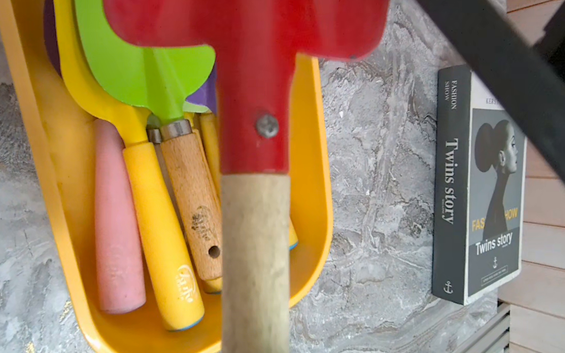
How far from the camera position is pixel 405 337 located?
0.433 meters

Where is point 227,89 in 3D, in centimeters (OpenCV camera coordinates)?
(-1.1, -1.6, 6.8)

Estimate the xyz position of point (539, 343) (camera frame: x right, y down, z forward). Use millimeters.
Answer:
(430, 264, 619)

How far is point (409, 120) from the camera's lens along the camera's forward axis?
40.5 cm

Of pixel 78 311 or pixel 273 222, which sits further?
pixel 78 311

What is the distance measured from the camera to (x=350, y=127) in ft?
1.125

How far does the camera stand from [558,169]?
2.70 inches

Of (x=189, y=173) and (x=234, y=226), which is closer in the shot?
(x=234, y=226)

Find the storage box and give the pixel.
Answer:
(17, 24)

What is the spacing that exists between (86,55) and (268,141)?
0.130 m

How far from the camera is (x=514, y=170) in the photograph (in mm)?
500

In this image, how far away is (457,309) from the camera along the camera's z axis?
1.684ft

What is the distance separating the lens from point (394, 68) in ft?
1.250

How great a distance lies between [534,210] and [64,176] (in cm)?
67.8

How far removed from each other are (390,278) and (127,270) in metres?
0.311

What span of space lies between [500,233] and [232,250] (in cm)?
52.2

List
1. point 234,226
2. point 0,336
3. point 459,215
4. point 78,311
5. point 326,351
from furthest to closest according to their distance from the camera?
point 459,215, point 326,351, point 0,336, point 78,311, point 234,226

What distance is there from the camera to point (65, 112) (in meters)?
0.185
